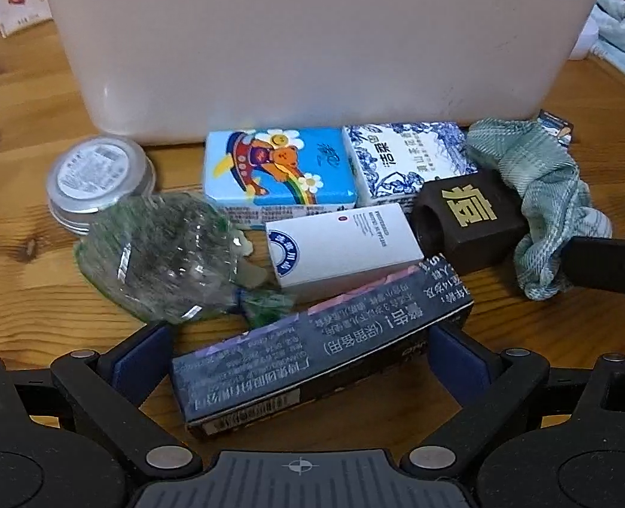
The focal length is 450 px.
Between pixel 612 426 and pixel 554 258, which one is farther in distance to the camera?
pixel 554 258

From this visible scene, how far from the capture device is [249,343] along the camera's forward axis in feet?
0.465

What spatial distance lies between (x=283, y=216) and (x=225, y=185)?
0.089 ft

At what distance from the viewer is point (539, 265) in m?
0.153

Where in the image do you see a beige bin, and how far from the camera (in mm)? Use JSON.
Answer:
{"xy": [303, 32], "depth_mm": 160}

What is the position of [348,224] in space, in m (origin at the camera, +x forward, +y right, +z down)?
(0.181, 0.015, -0.012)

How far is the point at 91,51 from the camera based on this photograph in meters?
0.154

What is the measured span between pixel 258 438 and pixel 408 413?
0.055 m

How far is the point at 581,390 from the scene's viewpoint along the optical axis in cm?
8.4

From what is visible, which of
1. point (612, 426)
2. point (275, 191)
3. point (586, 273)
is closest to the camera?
point (612, 426)

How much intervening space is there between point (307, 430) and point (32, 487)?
0.364 ft

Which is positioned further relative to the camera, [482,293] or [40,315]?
[482,293]

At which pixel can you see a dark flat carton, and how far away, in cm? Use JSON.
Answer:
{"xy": [321, 355], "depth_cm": 14.2}

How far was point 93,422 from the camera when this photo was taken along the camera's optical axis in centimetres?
7.0

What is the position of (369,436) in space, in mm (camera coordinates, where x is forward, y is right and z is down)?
(150, 21, 65)

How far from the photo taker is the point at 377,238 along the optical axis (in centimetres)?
17.8

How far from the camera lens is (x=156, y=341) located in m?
0.128

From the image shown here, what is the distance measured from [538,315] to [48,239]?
8.91 inches

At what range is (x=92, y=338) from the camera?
159 mm
